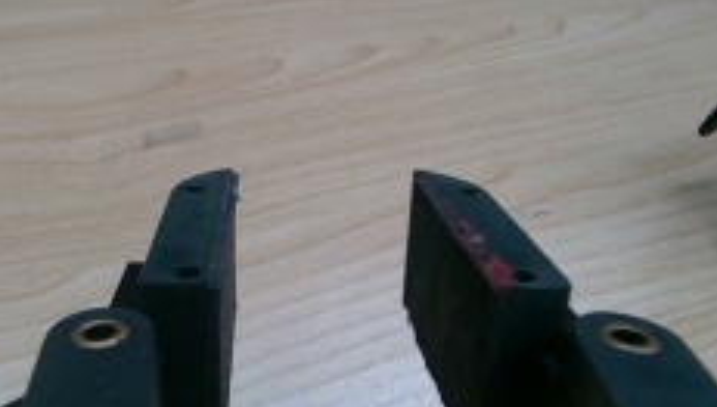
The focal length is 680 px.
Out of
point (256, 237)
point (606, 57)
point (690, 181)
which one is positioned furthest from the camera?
point (606, 57)

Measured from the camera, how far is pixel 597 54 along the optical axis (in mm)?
349

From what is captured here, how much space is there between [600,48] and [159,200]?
0.810ft

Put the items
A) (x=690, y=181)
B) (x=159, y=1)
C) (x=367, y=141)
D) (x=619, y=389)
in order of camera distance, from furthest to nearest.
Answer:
(x=159, y=1)
(x=690, y=181)
(x=367, y=141)
(x=619, y=389)

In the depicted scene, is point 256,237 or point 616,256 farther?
point 616,256

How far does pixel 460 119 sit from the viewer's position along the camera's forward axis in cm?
27.8

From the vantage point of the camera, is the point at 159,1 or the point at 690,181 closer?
the point at 690,181

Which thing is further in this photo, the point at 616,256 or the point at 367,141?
the point at 367,141

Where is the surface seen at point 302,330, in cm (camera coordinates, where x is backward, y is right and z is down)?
(-18.3, -1.6, 3.4)

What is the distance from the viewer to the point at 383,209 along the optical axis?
0.227 metres

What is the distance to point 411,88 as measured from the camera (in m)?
0.291

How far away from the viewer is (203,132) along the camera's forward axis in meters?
0.238

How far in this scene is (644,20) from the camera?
394 millimetres

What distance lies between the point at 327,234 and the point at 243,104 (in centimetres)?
7.4

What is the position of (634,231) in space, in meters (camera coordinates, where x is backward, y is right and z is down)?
(-0.247, 0.093, 0.009)

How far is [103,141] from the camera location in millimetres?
223

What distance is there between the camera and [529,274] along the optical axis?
7.9 cm

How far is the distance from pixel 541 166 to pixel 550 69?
0.266ft

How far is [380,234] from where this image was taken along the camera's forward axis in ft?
0.716

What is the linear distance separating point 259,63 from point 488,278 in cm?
22.2

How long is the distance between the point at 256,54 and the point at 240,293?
134 mm

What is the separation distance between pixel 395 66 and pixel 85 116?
13.7cm

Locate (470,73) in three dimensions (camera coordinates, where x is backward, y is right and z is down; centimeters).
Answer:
(-31.0, 4.8, -5.8)
